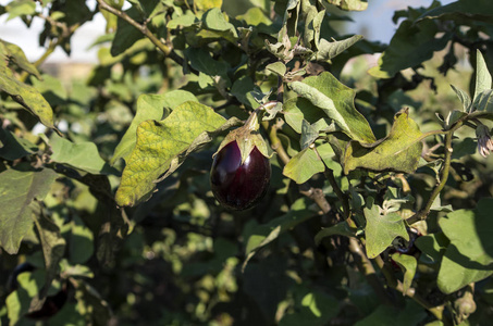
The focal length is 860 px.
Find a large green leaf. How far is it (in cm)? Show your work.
Pixel: (162, 148)
Edges: (116, 202), (204, 105)
Size in pixels = √((204 − 116)² + (202 − 105)²) = 131 px
Real size ≈ 16.7 cm
Depth = focal length × real size ÷ size in pixels = 860 × 16.7 ÷ 131 = 109.6 cm
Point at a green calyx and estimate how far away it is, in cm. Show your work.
Pixel: (248, 137)
Edges: (214, 154), (262, 111)
Size in pixels = √((262 − 214)² + (154 − 111)²) = 64 px
Real size ≈ 8.2 cm
Depth = focal length × real size ÷ size in pixels = 860 × 8.2 ÷ 64 = 110.2 cm
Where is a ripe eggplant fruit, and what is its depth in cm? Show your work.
Pixel: (242, 167)
Edges: (233, 209), (256, 110)
Size in pixels = √((256 − 233)² + (209 − 110)²) = 102 px
Real size ≈ 13.0 cm
Depth = focal length × real size ÷ size in pixels = 860 × 13.0 ÷ 102 = 109.6 cm
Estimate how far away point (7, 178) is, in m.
1.344
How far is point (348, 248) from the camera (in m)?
1.412
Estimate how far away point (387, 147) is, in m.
1.078
